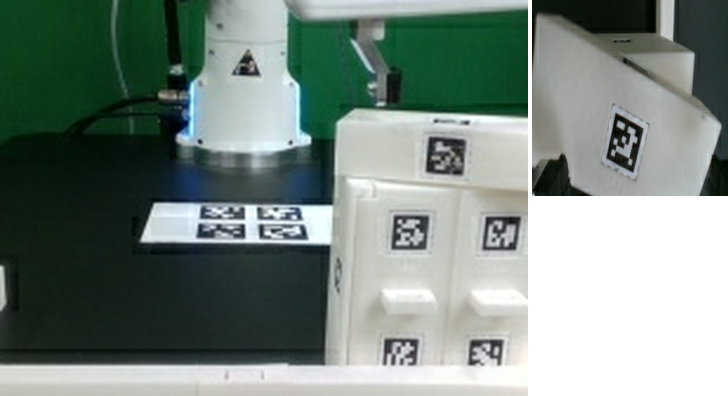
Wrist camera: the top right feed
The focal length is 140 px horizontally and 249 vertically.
- the cabinet at (611, 96) / the point at (544, 54) distance: 1.7 in
- the cabinet at (611, 96) z-depth: 3.5 in
- the point at (551, 54) ↔ the point at (627, 159) distance: 2.4 in
